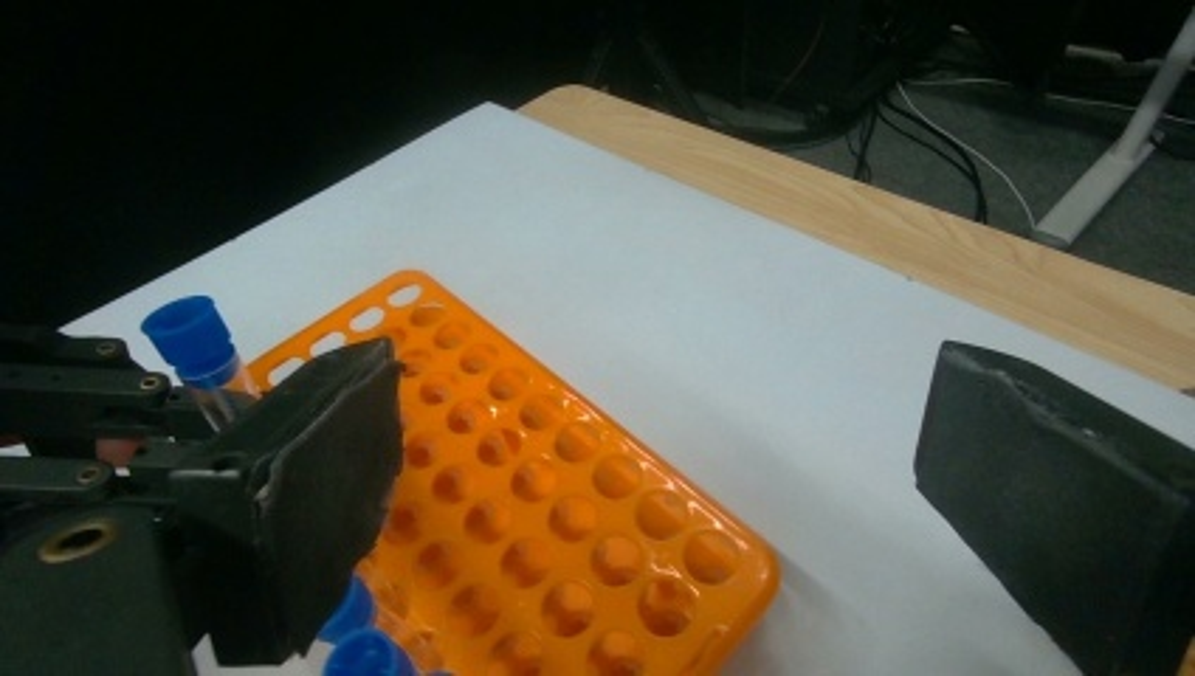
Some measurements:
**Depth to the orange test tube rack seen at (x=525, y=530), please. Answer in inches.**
Somewhere near 8.6 in.

